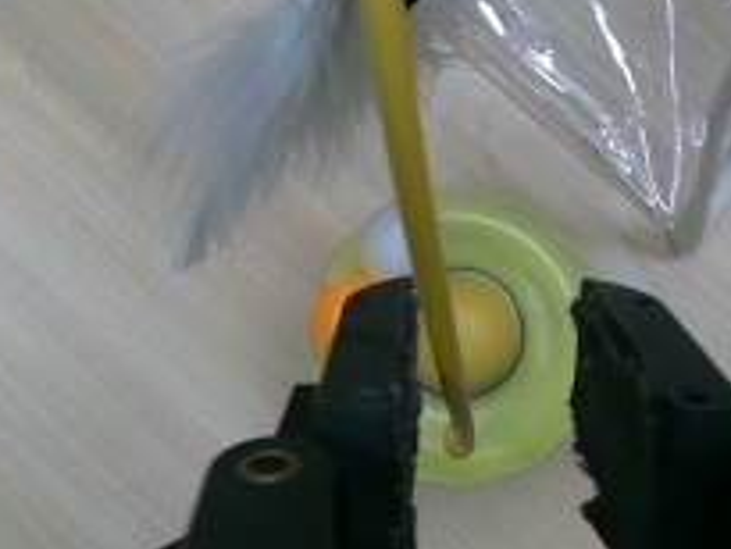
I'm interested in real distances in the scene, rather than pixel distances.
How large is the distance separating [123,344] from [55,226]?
4.6cm

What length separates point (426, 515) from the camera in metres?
0.267

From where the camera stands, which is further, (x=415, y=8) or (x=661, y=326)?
(x=415, y=8)

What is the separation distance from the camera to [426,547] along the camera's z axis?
266 millimetres

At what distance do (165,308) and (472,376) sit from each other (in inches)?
4.55

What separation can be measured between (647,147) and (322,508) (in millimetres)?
248

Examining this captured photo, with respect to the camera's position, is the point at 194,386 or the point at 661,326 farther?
the point at 194,386

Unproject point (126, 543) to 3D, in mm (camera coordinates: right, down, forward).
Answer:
(-80, 91, 265)

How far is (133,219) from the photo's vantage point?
275 mm

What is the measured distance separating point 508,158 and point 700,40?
0.286 ft

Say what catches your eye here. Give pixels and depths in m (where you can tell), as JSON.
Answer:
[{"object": "thin yellow stick", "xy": [397, 101]}, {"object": "grey-white feather", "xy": [247, 101], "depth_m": 0.279}]

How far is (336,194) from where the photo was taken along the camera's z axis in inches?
10.88

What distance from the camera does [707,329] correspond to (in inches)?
10.81

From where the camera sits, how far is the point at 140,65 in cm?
28.0

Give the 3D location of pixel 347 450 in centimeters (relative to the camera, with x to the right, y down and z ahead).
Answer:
(-0.2, 1.8, 7.7)

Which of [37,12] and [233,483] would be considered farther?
[37,12]

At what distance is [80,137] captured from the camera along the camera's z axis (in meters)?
0.277

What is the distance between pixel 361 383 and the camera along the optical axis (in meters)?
0.081
